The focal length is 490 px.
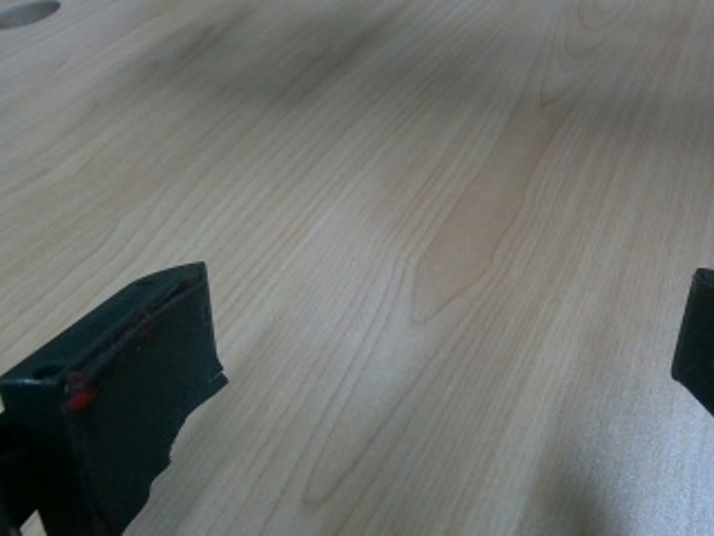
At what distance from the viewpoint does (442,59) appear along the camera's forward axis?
0.251 m

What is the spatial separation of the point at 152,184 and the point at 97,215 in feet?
0.083

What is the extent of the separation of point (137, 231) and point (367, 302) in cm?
10.2

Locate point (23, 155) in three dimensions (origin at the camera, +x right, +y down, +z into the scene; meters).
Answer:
(-0.162, -0.055, 0.250)

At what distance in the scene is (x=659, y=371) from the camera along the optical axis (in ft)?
0.412

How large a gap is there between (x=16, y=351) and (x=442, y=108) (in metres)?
0.190

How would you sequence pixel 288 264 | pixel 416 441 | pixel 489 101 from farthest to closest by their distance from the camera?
1. pixel 489 101
2. pixel 288 264
3. pixel 416 441

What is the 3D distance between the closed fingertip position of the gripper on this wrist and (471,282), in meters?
0.047

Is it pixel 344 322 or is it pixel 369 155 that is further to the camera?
pixel 369 155

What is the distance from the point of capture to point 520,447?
0.394 feet

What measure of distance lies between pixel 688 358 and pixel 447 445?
6.3cm

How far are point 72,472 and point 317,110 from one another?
0.202 meters

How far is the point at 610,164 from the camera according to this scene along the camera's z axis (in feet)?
0.594

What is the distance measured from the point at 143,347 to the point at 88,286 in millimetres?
128

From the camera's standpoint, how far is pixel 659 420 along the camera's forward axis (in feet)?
0.386

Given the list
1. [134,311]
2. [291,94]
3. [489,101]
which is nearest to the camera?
[134,311]

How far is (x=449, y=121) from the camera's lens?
215mm

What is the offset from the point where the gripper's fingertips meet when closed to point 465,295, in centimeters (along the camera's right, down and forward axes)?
(1.5, 0.1, 4.1)

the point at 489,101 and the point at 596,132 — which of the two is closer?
the point at 596,132

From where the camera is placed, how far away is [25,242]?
205mm

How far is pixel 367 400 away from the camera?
0.136 m

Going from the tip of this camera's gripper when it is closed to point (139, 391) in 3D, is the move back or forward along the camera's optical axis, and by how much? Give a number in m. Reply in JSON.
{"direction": "back", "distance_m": 0.040}

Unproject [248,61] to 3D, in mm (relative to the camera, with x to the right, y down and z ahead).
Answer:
(-61, -117, 281)

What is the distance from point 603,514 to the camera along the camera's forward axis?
107mm

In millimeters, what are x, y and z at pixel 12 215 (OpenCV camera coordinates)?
(-146, -22, 218)

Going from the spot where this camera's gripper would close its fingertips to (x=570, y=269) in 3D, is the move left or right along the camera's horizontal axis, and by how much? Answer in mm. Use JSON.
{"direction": "right", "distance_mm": 50}

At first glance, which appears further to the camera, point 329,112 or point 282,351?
point 329,112
